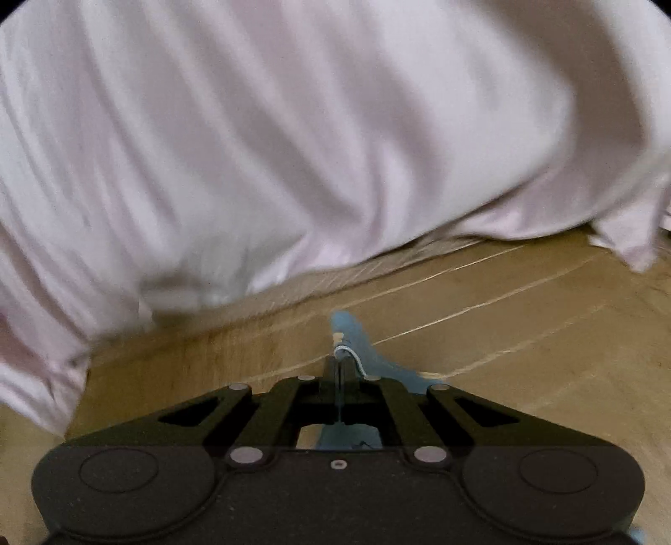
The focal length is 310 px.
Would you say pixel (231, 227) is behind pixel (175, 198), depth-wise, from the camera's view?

Yes

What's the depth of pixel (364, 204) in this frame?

Around 36.4 centimetres.

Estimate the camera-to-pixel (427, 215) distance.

I'd estimate 35.4 centimetres.

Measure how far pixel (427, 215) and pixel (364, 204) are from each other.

It comes to 7.6 centimetres.

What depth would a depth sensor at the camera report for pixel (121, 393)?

34.7 centimetres, roughly.

